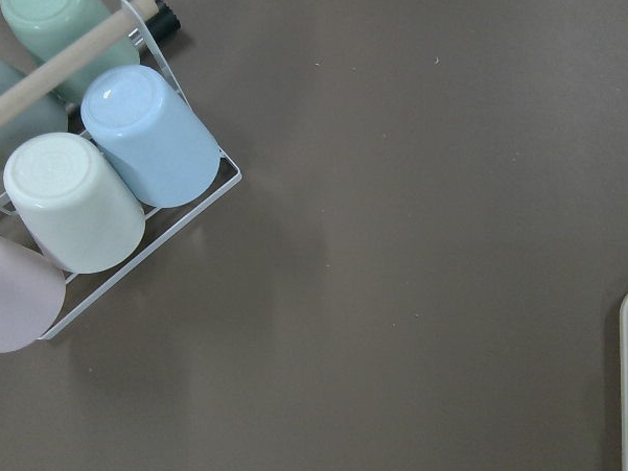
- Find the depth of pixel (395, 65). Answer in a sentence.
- From the look of it, pixel (395, 65) is 48.6cm from the camera.
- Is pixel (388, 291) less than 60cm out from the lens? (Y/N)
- Y
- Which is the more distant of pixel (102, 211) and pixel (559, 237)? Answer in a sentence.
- In terms of distance to the camera, between pixel (102, 211) and pixel (559, 237) the larger belongs to pixel (559, 237).
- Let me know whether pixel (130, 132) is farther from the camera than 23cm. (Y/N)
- Y
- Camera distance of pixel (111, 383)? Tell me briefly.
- The distance between the lens and pixel (111, 383) is 41.6cm.
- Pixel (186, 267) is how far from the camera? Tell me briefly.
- Along the camera's viewing axis, pixel (186, 267) is 43.9cm out.
